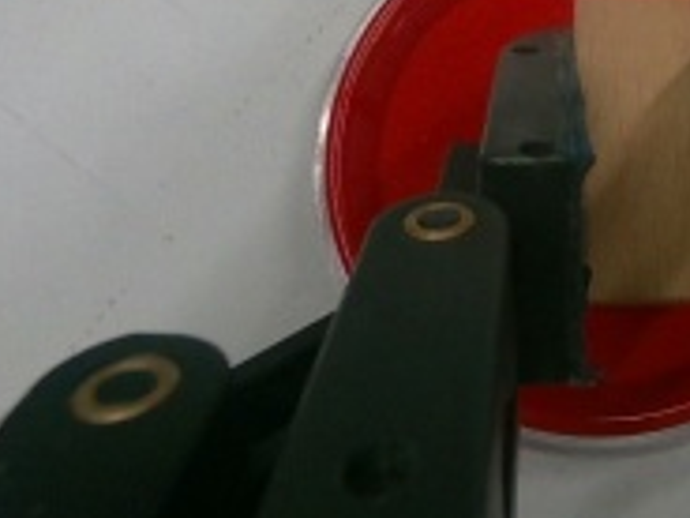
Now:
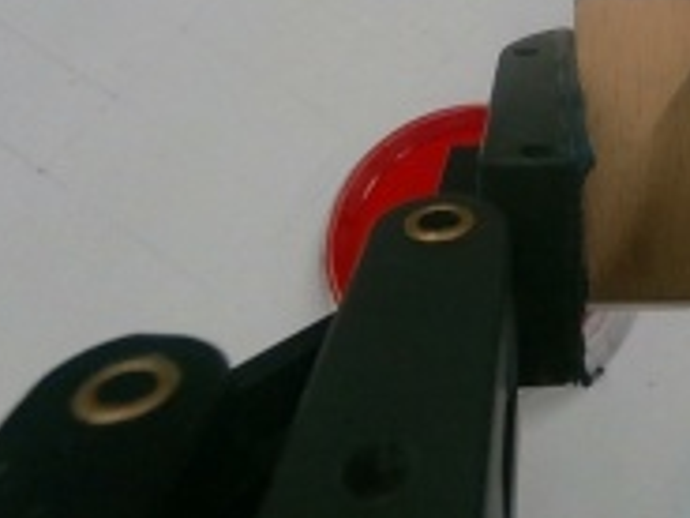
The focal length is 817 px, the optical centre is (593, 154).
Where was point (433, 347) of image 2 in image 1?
on the gripper
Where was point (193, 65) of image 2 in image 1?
out of view
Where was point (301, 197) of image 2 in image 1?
[277, 40]
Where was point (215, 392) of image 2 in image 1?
on the gripper
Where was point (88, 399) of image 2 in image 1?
on the gripper
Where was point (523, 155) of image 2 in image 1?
on the gripper
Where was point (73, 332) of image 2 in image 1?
out of view
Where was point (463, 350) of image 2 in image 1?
on the gripper
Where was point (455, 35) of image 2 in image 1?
out of view
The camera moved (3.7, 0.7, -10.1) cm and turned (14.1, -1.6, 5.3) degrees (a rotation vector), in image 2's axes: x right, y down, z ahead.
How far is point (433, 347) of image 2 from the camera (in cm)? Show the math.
In image 1: it moves with the camera, so can't triangulate
Depth ≈ 6.1 cm
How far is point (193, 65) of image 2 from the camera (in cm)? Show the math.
In image 1: out of view, so can't triangulate
Depth ≈ 25.6 cm
